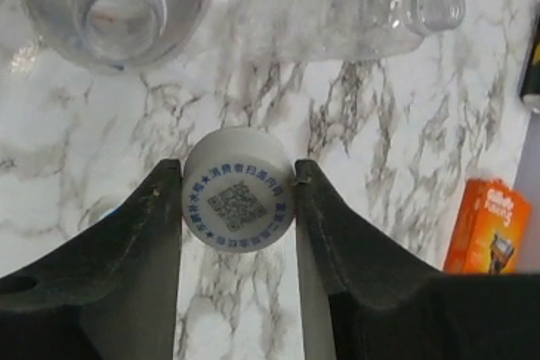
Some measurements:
Operator: How far are the pincers' tips from the small whitish round cap?
Robot: 0.013 m
